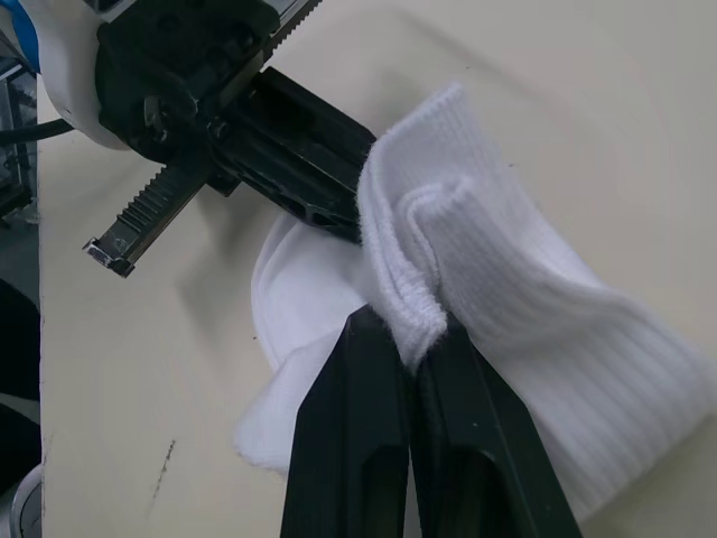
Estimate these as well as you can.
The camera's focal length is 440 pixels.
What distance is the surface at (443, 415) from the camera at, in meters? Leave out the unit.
0.061
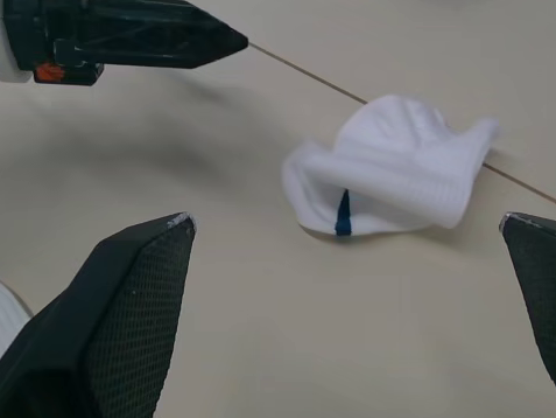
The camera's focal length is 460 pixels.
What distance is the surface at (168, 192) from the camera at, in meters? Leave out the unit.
0.269
